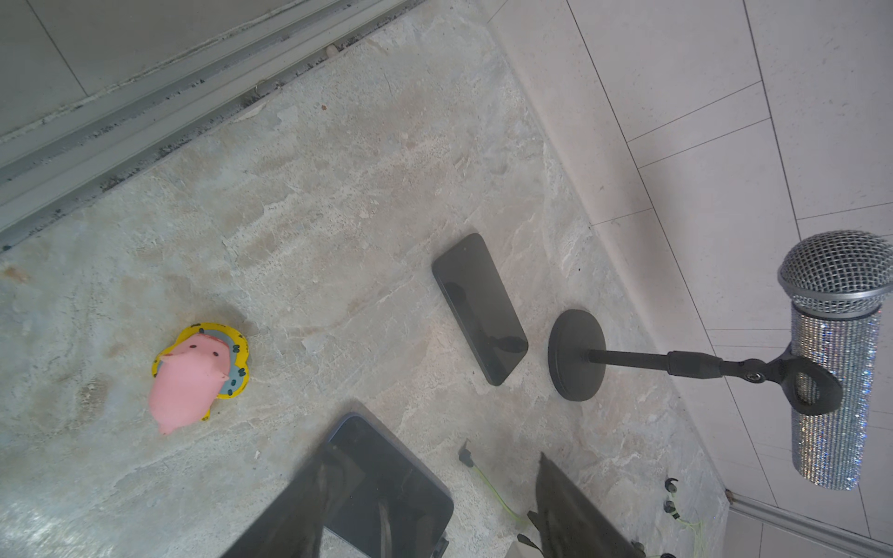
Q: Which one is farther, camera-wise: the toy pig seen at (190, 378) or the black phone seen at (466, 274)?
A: Farther: the black phone
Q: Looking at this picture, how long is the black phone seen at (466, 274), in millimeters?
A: That's around 141 mm.
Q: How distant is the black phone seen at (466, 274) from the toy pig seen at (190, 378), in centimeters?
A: It's about 22.6 cm.
